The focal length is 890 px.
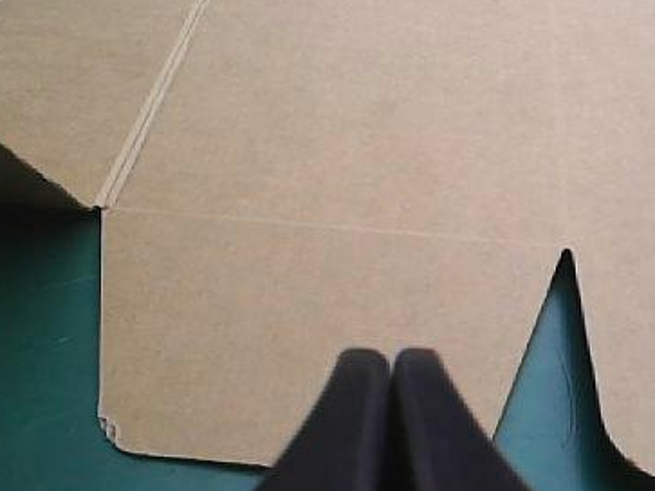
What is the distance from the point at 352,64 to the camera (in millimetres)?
376

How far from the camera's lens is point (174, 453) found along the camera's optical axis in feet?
0.865

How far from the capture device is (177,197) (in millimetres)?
324

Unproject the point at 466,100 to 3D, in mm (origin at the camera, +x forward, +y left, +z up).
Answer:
(364, -58, 60)

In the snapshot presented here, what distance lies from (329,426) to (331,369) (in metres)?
0.185

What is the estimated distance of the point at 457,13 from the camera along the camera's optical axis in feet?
1.321

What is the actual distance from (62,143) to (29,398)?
10.5cm

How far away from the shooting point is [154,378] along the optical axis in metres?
0.279

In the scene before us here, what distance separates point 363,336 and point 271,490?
0.204 meters

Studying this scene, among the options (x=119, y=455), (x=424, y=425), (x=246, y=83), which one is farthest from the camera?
(x=246, y=83)

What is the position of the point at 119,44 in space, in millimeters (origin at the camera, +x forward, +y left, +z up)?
(382, 88, 86)

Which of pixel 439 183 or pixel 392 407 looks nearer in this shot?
pixel 392 407

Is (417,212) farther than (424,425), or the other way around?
(417,212)

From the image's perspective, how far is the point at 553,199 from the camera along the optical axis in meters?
0.331

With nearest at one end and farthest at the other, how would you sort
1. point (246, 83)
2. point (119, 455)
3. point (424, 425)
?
point (424, 425) → point (119, 455) → point (246, 83)

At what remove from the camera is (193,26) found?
0.391m

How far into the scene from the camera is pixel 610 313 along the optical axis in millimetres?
299

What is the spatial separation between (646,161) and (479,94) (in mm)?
73

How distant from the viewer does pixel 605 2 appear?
1.366ft

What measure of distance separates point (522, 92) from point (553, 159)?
40 millimetres

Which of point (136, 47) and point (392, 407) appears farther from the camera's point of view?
point (136, 47)

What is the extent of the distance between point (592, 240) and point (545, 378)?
0.061 meters

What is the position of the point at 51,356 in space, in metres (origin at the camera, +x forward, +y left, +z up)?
(0.289, 0.086, -0.034)
